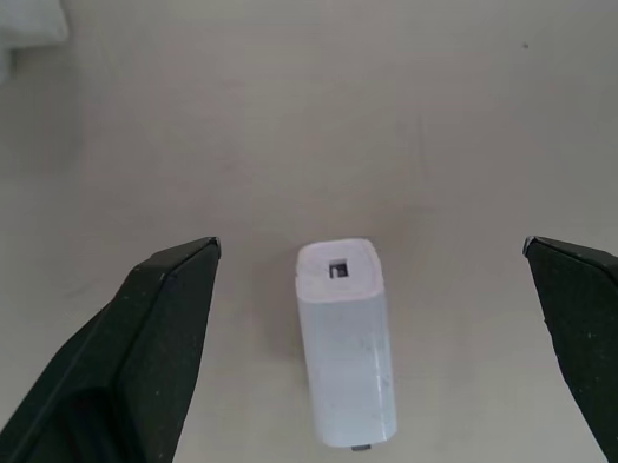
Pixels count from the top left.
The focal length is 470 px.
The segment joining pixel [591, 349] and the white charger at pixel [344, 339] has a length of 59 millimetres.
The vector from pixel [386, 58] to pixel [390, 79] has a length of 6 millimetres.
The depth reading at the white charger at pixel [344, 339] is 121 millimetres.
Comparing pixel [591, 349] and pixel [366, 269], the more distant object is pixel [366, 269].
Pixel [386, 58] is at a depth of 127 millimetres.
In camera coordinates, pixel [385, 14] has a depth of 122 millimetres.
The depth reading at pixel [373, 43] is 125 millimetres.
